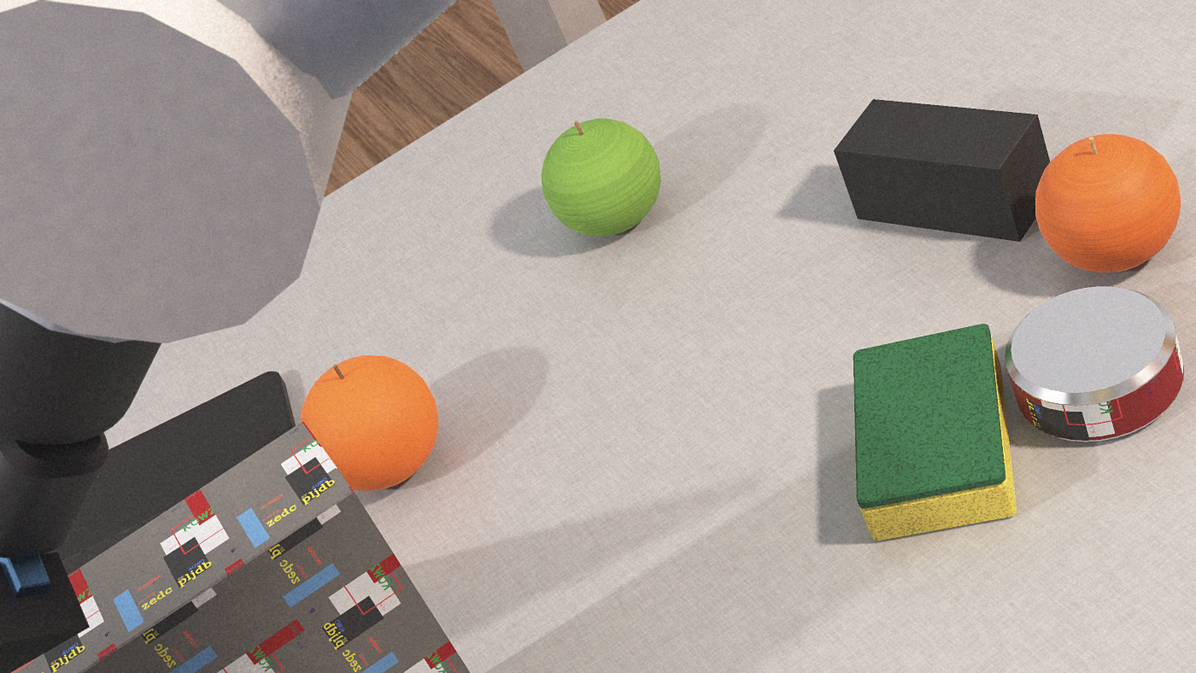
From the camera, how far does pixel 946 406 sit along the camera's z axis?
957mm

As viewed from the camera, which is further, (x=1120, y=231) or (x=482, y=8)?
(x=482, y=8)

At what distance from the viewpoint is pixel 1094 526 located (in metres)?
0.91

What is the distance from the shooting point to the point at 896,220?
3.692 ft

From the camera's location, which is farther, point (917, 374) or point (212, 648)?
point (917, 374)

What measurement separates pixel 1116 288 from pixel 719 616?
0.27 m

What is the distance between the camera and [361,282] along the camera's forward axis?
4.233 ft

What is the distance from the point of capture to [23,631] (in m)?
0.58

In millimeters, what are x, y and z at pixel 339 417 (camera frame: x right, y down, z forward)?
(-147, 46, 1071)

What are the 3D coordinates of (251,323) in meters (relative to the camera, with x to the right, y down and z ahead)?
(-0.239, -0.009, 1.302)

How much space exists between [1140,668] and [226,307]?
511 mm

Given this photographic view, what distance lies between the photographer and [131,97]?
0.45 meters

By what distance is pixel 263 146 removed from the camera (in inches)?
17.79

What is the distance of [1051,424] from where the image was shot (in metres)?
0.95

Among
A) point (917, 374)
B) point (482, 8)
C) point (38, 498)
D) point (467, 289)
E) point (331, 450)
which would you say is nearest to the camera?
point (38, 498)

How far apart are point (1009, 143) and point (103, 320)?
67.8cm

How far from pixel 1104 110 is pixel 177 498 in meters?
0.61

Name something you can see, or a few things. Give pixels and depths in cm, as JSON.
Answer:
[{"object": "box", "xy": [944, 167], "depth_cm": 106.8}]
